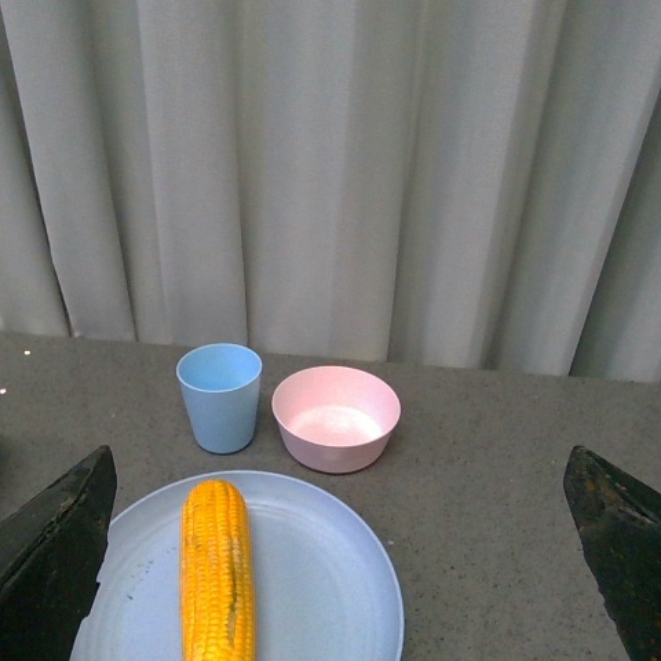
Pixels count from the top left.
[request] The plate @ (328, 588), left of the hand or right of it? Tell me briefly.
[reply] I'm going with right.
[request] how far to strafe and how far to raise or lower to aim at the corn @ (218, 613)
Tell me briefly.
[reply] Roughly 4.8 centimeters left and 23.4 centimeters down.
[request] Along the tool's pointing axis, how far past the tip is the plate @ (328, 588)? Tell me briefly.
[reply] Roughly 17.0 centimeters.
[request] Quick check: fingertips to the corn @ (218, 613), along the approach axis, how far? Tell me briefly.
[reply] Still 12.2 centimeters.
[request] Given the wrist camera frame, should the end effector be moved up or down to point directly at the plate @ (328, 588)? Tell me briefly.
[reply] Camera frame says down.
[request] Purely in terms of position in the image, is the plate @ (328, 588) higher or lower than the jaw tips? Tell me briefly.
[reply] In the image, the plate @ (328, 588) appears lower than the jaw tips.
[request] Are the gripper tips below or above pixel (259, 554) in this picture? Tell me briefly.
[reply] The gripper tips appear above pixel (259, 554) in the picture.
